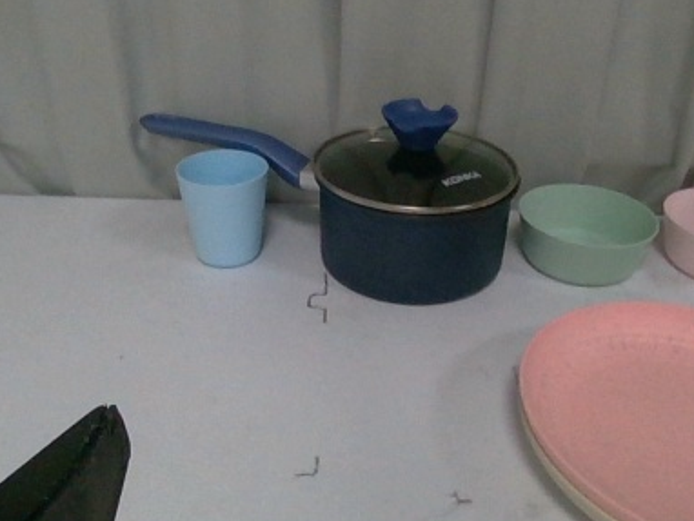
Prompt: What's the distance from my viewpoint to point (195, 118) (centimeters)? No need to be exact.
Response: 66 centimeters

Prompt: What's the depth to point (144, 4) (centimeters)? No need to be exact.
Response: 61 centimeters

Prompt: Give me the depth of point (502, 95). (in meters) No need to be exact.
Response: 0.65 meters

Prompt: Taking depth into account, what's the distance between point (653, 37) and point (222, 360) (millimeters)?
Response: 453 millimeters

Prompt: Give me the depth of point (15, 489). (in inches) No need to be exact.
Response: 3 inches

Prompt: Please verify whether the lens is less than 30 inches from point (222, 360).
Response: yes

